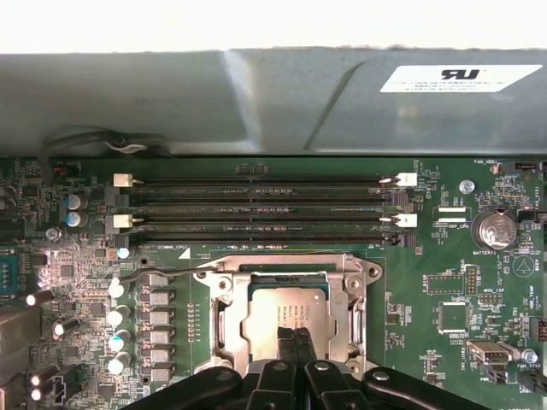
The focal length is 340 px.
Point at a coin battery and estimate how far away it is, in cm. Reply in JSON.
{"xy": [495, 229], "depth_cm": 18.0}
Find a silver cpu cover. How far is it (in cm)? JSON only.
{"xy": [229, 317], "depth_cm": 17.8}
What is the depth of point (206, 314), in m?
0.185
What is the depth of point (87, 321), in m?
0.185
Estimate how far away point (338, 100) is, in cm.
9.3
